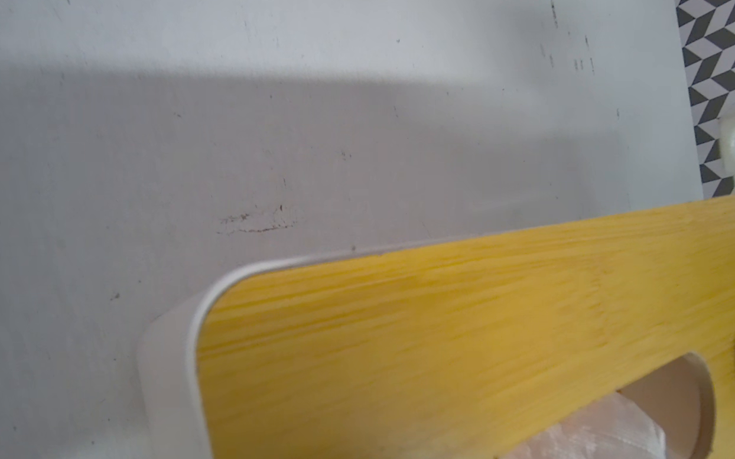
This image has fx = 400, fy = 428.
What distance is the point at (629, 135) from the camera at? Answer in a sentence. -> I'd estimate 43.5 centimeters.
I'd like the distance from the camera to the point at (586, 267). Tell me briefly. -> About 11.8 centimeters.
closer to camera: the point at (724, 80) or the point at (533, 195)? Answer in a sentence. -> The point at (533, 195) is nearer the lens.
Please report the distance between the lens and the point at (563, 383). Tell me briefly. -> Close to 10.3 centimeters.
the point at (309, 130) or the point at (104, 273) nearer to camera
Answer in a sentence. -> The point at (104, 273) is closer to the camera.
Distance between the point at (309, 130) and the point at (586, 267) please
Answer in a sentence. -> It comes to 13.0 centimeters.
